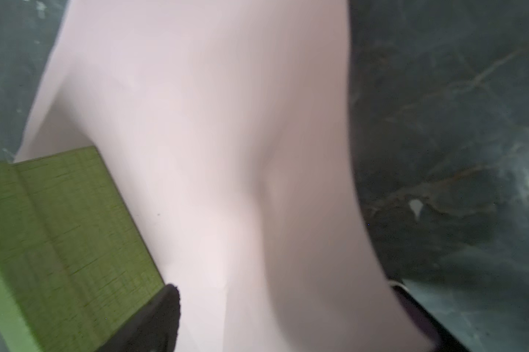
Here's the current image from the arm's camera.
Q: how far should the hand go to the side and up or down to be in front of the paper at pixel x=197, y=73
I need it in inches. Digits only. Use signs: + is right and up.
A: -1.7, +2.6
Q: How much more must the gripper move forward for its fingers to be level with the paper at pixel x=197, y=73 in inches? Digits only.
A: 2.8
